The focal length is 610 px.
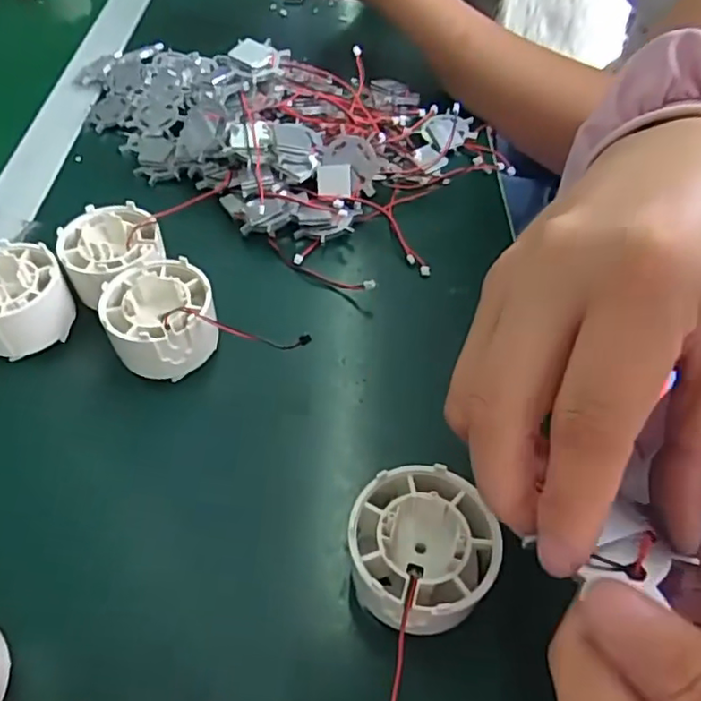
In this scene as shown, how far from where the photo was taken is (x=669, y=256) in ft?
0.459

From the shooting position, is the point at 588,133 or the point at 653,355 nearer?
the point at 653,355

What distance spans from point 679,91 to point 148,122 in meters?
0.341

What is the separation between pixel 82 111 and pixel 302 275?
253mm

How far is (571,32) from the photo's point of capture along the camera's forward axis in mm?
877

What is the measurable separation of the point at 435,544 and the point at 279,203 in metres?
0.216

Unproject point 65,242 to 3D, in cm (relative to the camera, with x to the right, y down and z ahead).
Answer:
(-14.9, -5.7, 30.9)

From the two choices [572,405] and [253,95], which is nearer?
[572,405]

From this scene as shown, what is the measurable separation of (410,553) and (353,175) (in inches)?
9.04

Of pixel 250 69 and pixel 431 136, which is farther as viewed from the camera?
pixel 431 136

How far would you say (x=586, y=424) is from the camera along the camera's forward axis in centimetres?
14.3

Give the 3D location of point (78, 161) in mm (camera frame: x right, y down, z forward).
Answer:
(-192, -134, 417)

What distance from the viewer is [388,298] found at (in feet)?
1.110

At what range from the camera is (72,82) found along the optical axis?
48.7cm

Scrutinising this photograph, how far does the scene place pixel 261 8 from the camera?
597mm

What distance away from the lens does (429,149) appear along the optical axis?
40.6cm

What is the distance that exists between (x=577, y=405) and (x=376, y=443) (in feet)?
0.447

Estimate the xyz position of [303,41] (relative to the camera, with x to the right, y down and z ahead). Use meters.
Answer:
(-0.046, -0.294, 0.574)

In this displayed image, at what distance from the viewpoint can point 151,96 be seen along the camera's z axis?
449mm

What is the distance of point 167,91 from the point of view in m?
0.450

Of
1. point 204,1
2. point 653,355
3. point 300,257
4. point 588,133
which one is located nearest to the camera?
point 653,355

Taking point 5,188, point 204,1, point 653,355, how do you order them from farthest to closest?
point 204,1, point 5,188, point 653,355

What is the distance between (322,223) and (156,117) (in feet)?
0.569
